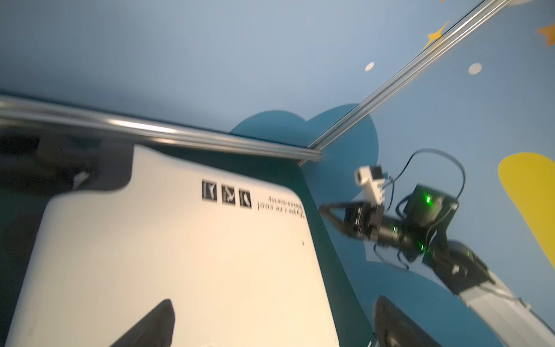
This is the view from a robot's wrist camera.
Question: Who's farther from the camera here, the spot at (477, 73) or the spot at (82, 239)?
A: the spot at (477, 73)
B: the spot at (82, 239)
Answer: A

Question: Who's farther from the camera here, the spot at (401, 109) or the spot at (314, 94)?
A: the spot at (401, 109)
B: the spot at (314, 94)
Answer: A

Question: Who's farther from the camera here, the spot at (473, 292) or the spot at (494, 116)?
A: the spot at (473, 292)
B: the spot at (494, 116)
Answer: B

